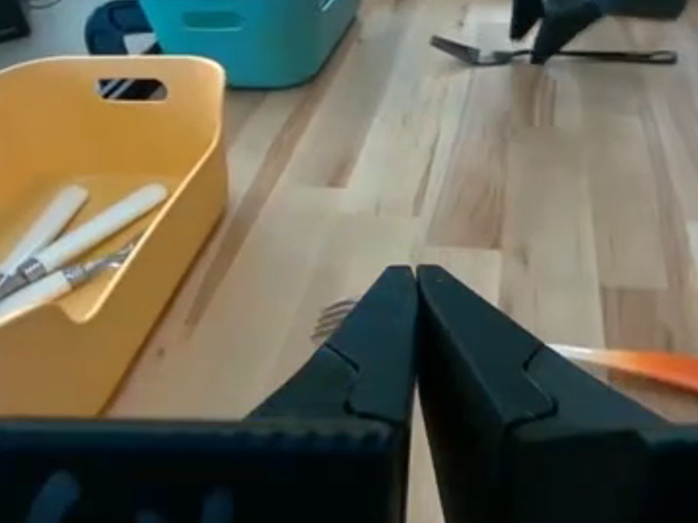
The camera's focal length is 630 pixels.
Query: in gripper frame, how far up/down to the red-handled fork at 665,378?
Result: Down by 9.5 centimetres.
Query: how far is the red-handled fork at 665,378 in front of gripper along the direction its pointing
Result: Approx. 10.3 centimetres.
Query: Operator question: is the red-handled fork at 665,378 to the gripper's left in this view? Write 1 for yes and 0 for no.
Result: 0
